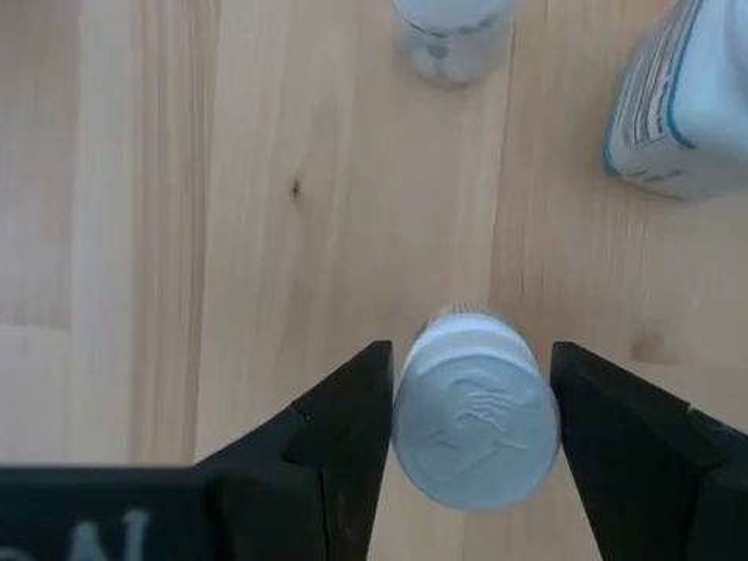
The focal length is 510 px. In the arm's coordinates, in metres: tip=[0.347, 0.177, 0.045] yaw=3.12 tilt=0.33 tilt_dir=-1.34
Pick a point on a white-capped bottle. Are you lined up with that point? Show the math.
White-capped bottle: at (472, 413)
Spot straight below the gripper: (473, 365)
Error right in the image ≈ -0.001 m
Error up in the image ≈ -0.005 m
Image right, in the arm's axes = (cos(yaw), sin(yaw)) = (cos(3.12), sin(3.12)) = (-1.000, 0.022)
Image up, in the arm's axes = (-sin(yaw), cos(yaw)) = (-0.022, -1.000)
Move = error right × image right + error up × image up = -0.001 × (-1.000, 0.022) + (-0.005) × (-0.022, -1.000) = (0.001, 0.005) m
Target = tip + move = (0.347, 0.177) + (0.001, 0.005) = (0.348, 0.182) m
Distance to move = √(0.001² + 0.005²) = 0.005 m
Lined up (within 0.02 m)? 0.005 < 0.02, so yes
